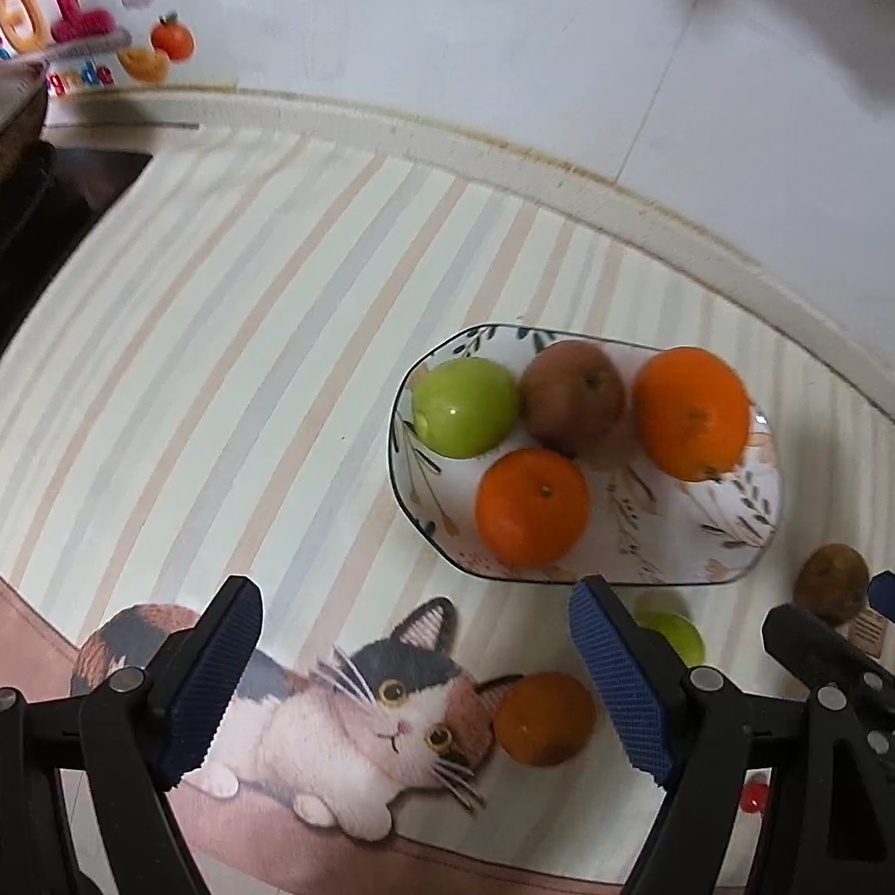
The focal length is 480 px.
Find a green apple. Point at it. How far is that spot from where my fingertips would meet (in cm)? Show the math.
Where the fingertips would meet: at (411, 575), depth ≈ 13.1 cm
Green apple: at (468, 398), depth ≈ 24.6 cm
Ahead = object depth − fingertip depth = 24.6 − 13.1 = 11.5 cm
Right of the fingertips ≈ 2.9 cm
Down from the fingertips ≈ -6.2 cm
Total distance = √(ahead² + right² + down²) = √(11.5² + 2.9² + (-6.2)²) = 13.4 cm
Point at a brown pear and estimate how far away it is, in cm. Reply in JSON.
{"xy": [572, 387], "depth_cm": 24.1}
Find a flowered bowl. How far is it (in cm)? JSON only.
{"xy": [655, 528], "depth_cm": 28.0}
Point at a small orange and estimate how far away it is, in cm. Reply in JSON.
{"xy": [690, 402], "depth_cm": 23.5}
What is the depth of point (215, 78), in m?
0.348
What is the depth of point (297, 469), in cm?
29.2
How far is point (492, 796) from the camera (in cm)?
23.3
